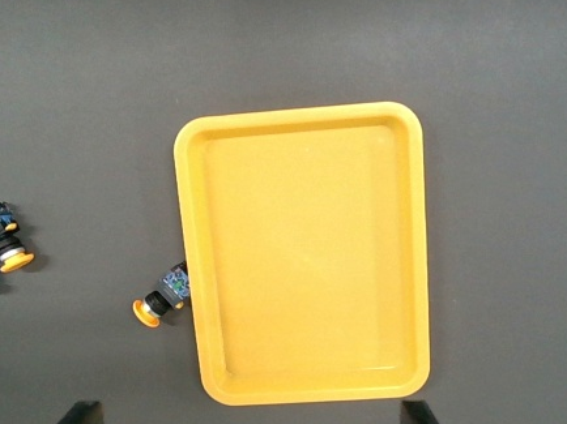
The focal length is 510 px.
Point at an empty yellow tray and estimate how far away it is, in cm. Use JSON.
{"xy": [305, 253], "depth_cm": 59.4}
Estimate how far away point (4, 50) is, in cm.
57.1
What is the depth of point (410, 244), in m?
0.565
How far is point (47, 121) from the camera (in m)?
0.584
